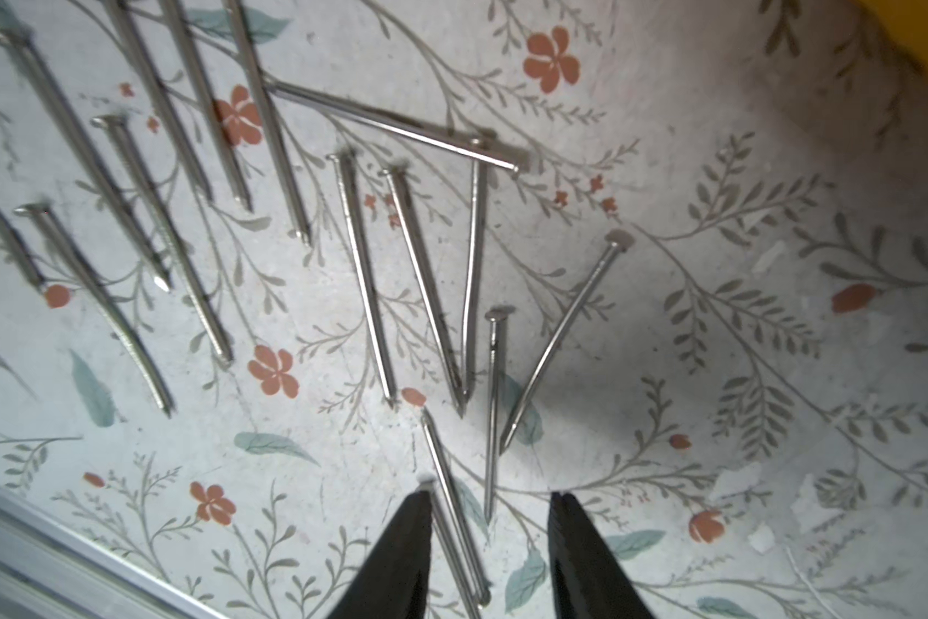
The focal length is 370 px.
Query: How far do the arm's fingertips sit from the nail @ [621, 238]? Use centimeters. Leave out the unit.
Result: 7.7
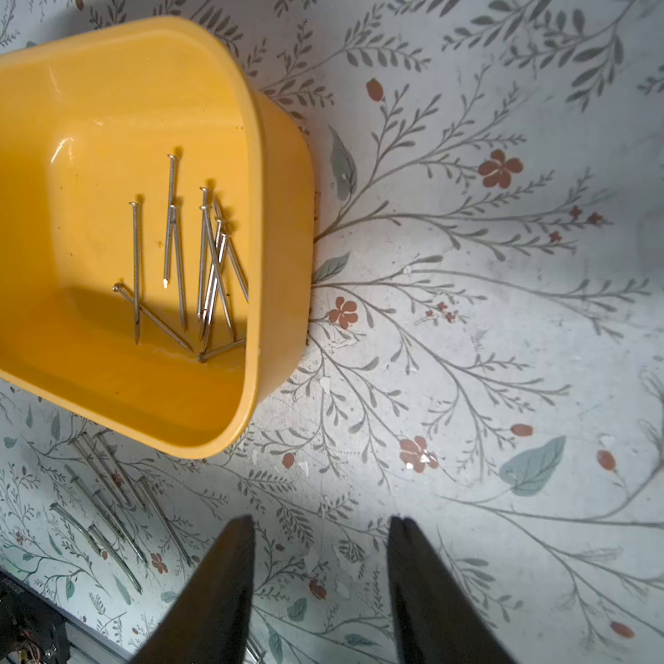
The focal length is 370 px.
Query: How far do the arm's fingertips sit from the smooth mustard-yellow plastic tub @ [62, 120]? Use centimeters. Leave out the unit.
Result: 29.0
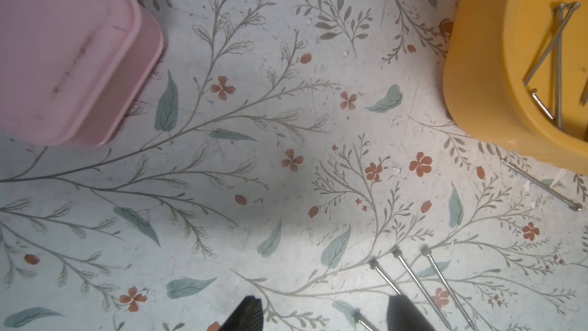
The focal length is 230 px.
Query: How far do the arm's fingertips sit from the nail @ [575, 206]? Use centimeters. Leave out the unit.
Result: 21.7
